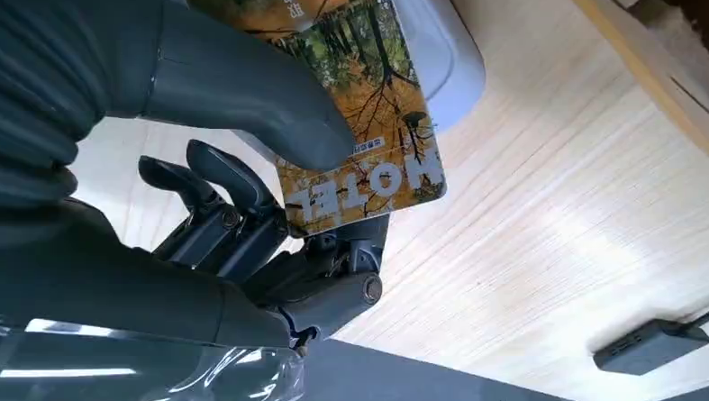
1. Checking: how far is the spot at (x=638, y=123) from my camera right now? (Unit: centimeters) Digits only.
20.2
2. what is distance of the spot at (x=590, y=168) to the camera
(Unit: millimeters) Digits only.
221
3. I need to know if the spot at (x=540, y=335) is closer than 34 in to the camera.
Yes.
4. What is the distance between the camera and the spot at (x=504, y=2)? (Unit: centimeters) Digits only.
15.3
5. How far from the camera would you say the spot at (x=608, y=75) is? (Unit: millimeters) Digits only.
180
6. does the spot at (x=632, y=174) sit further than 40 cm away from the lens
No.
